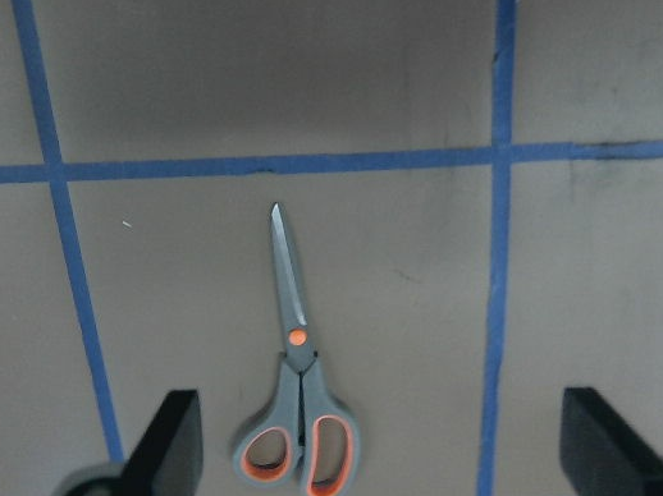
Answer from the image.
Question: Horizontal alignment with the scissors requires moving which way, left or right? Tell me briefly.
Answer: Relative to the end effector, the scissors falls on the left.

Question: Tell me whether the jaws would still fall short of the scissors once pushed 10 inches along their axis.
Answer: nope

